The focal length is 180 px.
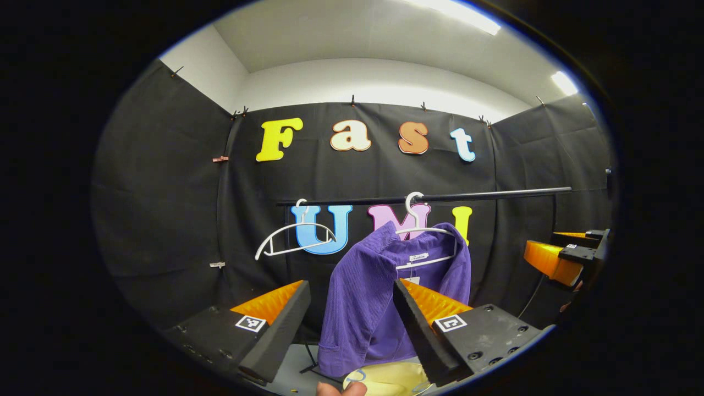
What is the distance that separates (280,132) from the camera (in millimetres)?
955

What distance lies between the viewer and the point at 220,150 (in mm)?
874

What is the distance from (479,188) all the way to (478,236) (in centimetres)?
35.5

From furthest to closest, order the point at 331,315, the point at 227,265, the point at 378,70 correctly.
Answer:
the point at 378,70 → the point at 227,265 → the point at 331,315

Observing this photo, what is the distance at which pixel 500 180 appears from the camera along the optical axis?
90.7 centimetres

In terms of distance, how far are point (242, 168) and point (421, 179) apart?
1.073 meters

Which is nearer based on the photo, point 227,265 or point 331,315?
point 331,315

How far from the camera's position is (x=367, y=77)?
111.1cm

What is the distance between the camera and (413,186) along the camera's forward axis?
3.047ft

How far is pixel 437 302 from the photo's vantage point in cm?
9.0

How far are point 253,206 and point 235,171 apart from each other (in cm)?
29.6

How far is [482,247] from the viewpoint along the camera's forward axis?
898 millimetres

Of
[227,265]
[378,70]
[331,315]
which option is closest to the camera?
[331,315]

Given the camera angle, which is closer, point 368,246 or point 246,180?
point 368,246

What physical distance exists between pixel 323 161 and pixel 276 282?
867 mm

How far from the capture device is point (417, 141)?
96.5 centimetres

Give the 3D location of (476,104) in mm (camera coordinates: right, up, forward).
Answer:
(1101, 960, 1048)

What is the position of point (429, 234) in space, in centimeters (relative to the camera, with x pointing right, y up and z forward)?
(20.3, -10.3, 42.4)

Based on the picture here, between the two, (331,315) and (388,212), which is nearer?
(331,315)

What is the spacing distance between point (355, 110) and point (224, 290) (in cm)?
156.4

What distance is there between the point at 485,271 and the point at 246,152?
1858mm

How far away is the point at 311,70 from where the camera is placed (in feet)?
3.663

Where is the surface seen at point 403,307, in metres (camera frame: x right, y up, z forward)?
(0.037, -0.090, 0.102)
